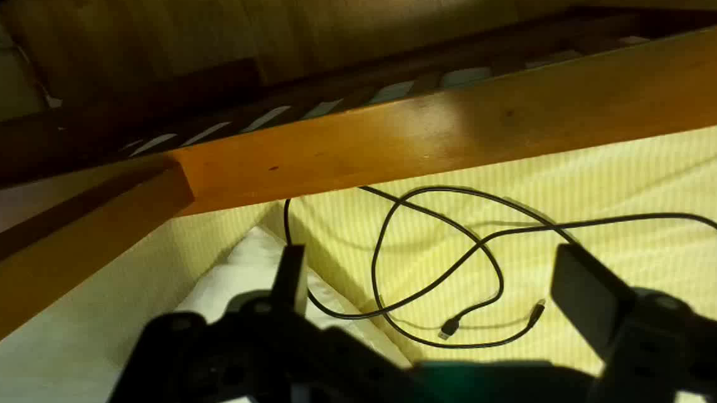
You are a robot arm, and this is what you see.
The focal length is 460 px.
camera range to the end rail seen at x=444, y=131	14.1 inches
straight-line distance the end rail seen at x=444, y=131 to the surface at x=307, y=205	8.6 inches
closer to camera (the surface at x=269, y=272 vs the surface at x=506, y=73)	the surface at x=506, y=73
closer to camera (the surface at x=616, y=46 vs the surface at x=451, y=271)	the surface at x=616, y=46
